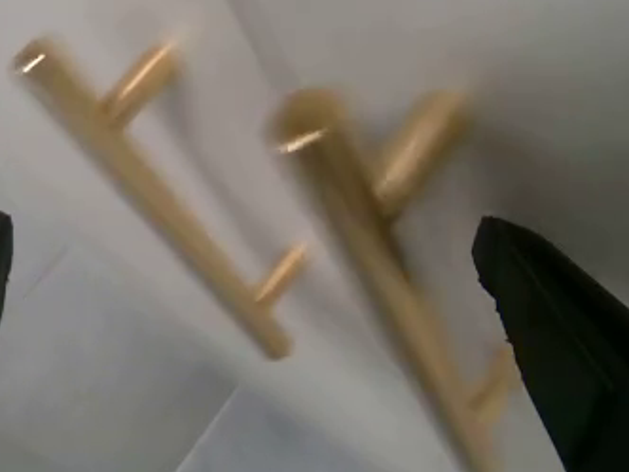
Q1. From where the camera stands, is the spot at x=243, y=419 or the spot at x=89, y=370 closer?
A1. The spot at x=89, y=370

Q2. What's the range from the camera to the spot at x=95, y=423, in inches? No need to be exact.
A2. Approximately 27 inches

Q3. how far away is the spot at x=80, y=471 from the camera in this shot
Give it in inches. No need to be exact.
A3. Approximately 27 inches

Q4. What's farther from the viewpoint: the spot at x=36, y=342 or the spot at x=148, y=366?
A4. The spot at x=148, y=366

